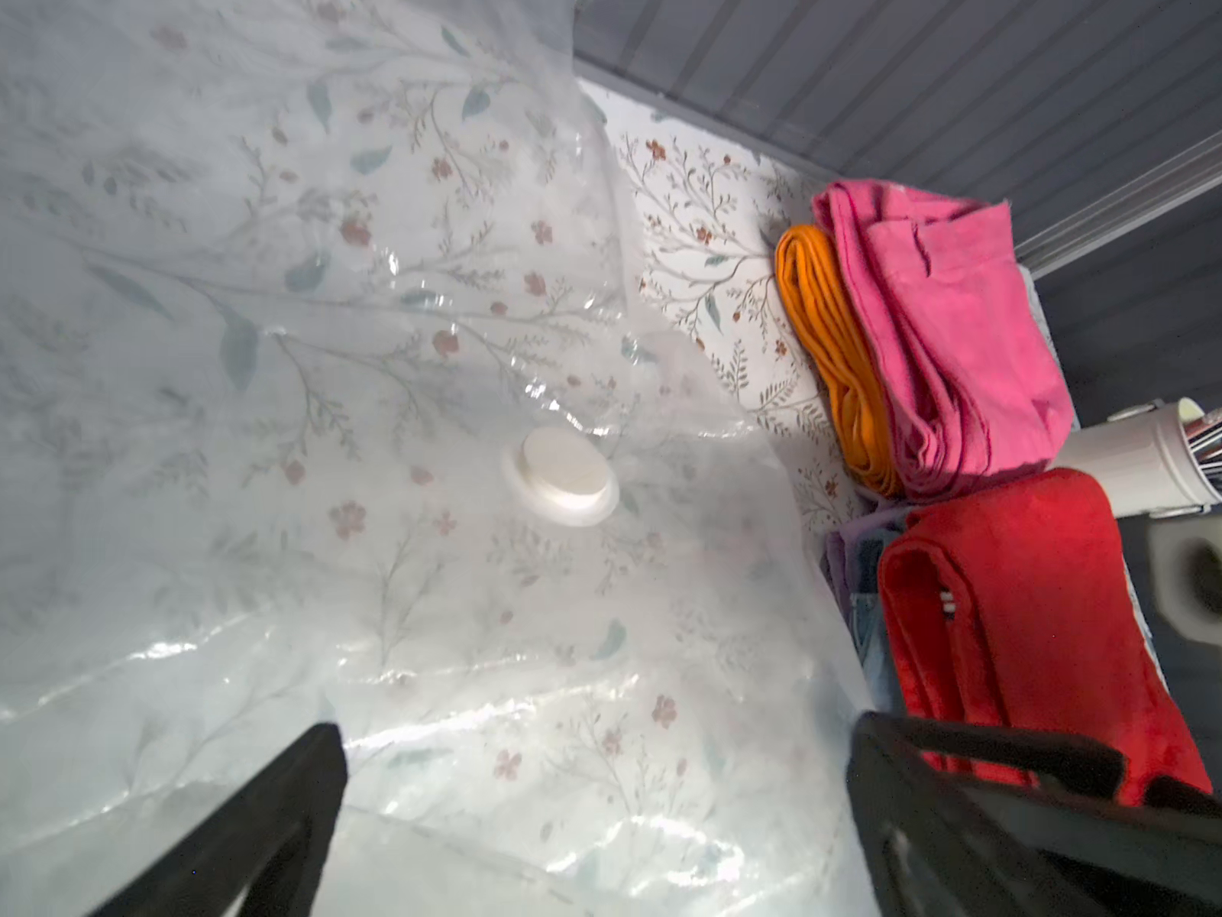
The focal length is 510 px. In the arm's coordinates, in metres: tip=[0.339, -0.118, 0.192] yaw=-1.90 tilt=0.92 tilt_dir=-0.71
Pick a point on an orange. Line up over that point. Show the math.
Orange: at (829, 358)
Going straight down, the gripper lands at: (433, 698)
Error right in the picture ≈ 0.281 m
Error up in the picture ≈ 0.226 m
Picture right, in the arm's axes = (cos(yaw), sin(yaw)) = (cos(-1.90), sin(-1.90)) = (-0.323, -0.946)
Picture up, in the arm's axes = (-sin(yaw), cos(yaw)) = (0.946, -0.323)
Move = error right × picture right + error up × picture up = 0.281 × (-0.323, -0.946) + 0.226 × (0.946, -0.323) = (0.123, -0.339) m
Target = tip + move = (0.339, -0.118) + (0.123, -0.339) = (0.462, -0.457) m
Distance to move = √(0.123² + (-0.339)²) = 0.361 m
Already lined up (within 0.02 m)? 0.361 ≥ 0.02, so no
